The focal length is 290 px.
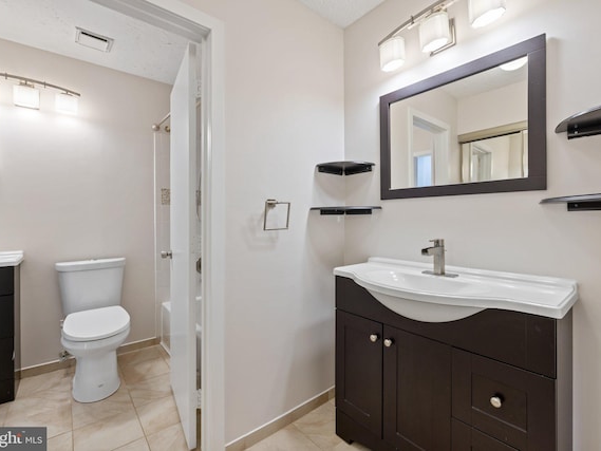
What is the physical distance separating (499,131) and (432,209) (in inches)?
18.0

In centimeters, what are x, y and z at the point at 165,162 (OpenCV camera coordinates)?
(-124, -58, 275)

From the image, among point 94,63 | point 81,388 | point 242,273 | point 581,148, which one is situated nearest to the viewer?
point 581,148

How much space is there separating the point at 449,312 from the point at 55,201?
9.06 feet

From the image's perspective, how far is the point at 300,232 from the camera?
5.76ft

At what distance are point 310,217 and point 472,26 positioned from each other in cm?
122

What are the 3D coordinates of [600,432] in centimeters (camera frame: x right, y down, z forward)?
(108, 75, 102)

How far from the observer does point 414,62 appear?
1580mm

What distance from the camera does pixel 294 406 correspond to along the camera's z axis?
1.73 metres

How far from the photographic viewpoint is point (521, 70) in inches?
47.0

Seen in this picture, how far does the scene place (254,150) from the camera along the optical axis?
155 cm

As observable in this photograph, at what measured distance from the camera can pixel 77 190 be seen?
239 cm

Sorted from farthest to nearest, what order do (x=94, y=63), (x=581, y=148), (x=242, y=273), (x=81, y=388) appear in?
(x=94, y=63)
(x=81, y=388)
(x=242, y=273)
(x=581, y=148)

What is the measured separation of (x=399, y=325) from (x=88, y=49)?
279 cm

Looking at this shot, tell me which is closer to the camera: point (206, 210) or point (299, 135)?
point (206, 210)

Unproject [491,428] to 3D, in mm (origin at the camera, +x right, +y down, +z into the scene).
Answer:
(651, 690, 973)

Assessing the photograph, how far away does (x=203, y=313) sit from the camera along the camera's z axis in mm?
1439

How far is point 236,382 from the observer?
1.50 metres

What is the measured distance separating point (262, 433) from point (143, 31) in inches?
101

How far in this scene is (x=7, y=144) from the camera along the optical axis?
2144mm

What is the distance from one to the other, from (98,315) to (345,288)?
6.07 ft

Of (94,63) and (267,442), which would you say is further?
(94,63)

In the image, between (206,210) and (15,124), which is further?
(15,124)
